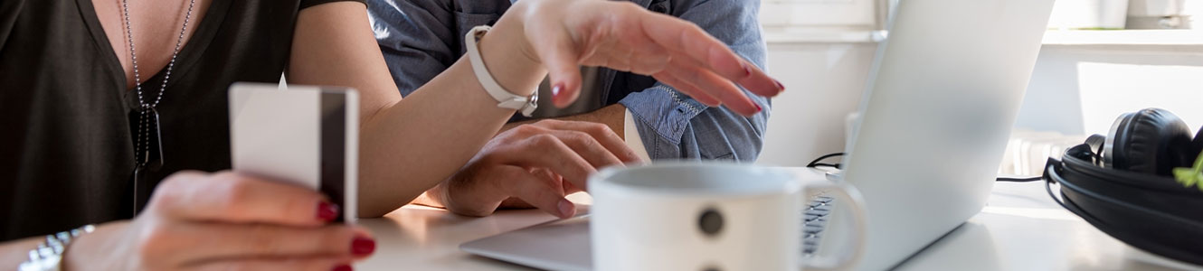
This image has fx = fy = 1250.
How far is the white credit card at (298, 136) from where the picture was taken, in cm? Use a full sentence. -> The distance from the camera to the white credit card at (298, 136) is 55.0 centimeters.
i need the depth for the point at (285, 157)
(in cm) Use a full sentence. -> Along the camera's viewing axis, the point at (285, 157) is 56.2 centimeters out.
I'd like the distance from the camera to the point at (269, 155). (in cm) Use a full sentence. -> In camera coordinates, the point at (269, 155) has a depth of 56.6 centimeters.
